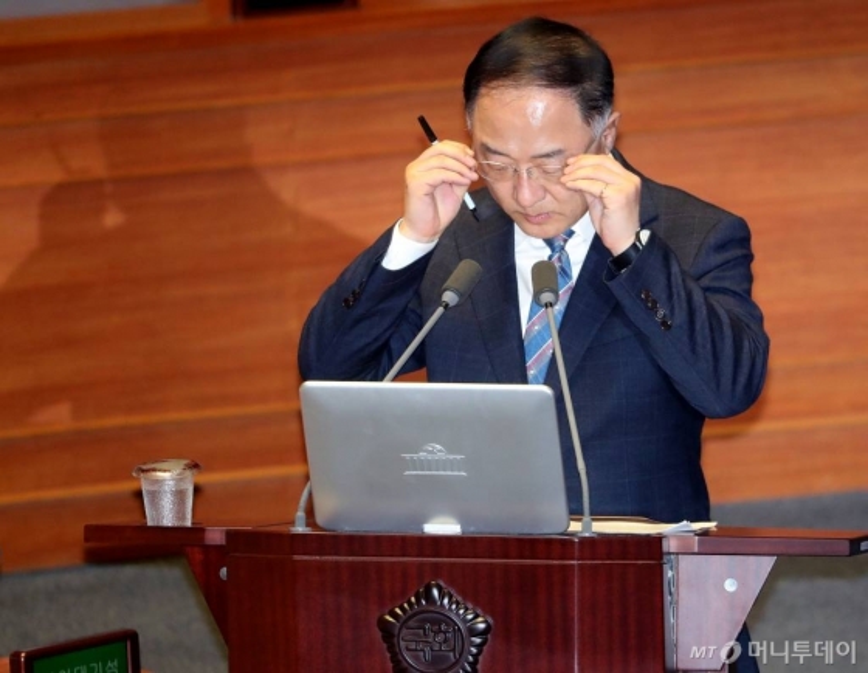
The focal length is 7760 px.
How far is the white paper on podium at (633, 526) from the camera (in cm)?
950.3
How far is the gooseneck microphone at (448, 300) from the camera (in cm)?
964.3
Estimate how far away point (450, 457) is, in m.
9.402
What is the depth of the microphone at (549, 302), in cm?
958.1
